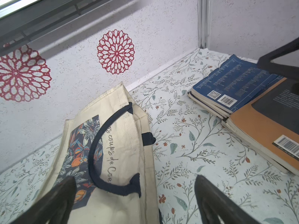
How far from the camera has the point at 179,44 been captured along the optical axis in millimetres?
649

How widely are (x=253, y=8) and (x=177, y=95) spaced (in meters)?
0.406

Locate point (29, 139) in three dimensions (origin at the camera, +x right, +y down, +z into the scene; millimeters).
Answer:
(-540, 118, 516)

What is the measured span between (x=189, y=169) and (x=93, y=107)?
1.008 ft

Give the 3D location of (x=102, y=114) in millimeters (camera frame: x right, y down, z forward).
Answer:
(-134, 7, 345)

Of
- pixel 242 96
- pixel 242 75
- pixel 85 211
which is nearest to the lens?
pixel 85 211

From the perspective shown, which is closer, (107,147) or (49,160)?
(107,147)

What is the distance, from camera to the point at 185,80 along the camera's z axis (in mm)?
537

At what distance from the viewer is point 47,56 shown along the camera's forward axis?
1.376 feet

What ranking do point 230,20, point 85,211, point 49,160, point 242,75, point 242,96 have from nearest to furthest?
point 85,211, point 242,96, point 242,75, point 49,160, point 230,20

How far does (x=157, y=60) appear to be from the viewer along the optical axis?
2.106 ft

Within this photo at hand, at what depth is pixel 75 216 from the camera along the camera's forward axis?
0.198 meters

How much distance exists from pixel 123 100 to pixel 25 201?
45.0 centimetres

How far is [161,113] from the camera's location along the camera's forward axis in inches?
17.95

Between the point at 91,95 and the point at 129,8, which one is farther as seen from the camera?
the point at 91,95

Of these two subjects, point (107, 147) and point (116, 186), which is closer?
point (116, 186)

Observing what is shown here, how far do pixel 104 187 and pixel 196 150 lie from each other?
0.235 m

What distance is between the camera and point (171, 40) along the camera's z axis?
2.034ft

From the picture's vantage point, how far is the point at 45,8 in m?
0.304

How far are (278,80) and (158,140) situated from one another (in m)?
0.332

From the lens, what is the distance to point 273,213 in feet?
0.773

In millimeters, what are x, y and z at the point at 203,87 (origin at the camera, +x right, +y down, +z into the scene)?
(159, -70, 389)

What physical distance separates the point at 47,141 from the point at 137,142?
1.770ft
